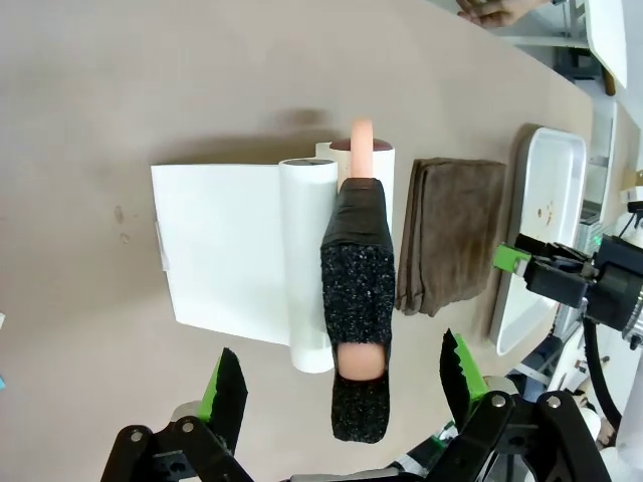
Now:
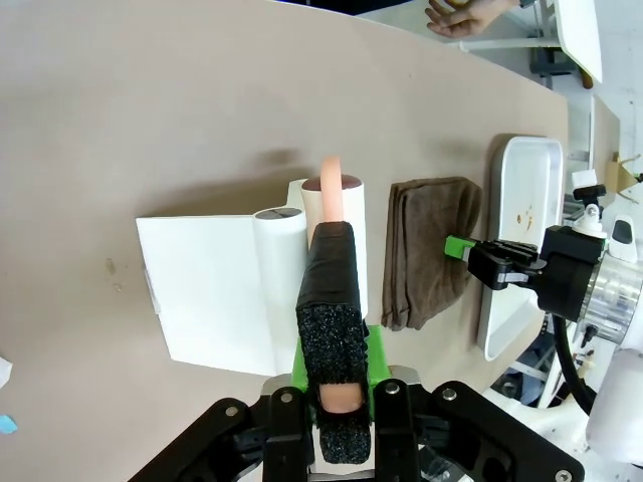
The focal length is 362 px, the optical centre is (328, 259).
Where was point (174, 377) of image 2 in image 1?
[177, 341]
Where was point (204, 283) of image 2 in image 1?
[218, 238]
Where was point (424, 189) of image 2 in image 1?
[446, 167]
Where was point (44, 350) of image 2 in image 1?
[40, 302]
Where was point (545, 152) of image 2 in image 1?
[568, 148]
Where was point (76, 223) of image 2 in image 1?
[87, 166]
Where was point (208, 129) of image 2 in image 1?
[234, 80]
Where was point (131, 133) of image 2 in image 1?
[153, 76]
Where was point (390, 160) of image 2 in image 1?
[418, 134]
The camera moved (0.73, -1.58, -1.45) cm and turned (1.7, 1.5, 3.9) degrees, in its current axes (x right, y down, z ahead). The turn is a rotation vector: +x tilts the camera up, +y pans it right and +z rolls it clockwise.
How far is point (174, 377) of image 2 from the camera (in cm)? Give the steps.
In image 1: (177, 341)
Lens distortion: too large to triangulate
Estimated depth: about 24.1 cm
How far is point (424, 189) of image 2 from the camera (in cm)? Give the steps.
In image 1: (446, 167)
Lens distortion: too large to triangulate
Estimated depth: about 35.8 cm
